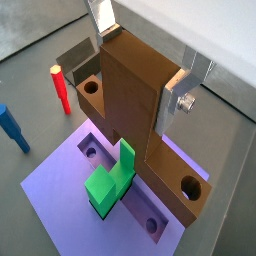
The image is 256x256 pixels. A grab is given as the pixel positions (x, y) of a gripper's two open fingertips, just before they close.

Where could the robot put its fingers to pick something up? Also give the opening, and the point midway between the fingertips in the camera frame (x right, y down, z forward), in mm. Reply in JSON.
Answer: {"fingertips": [[49, 88], [69, 80]], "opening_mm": 43, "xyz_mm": [-142, -73, 340]}

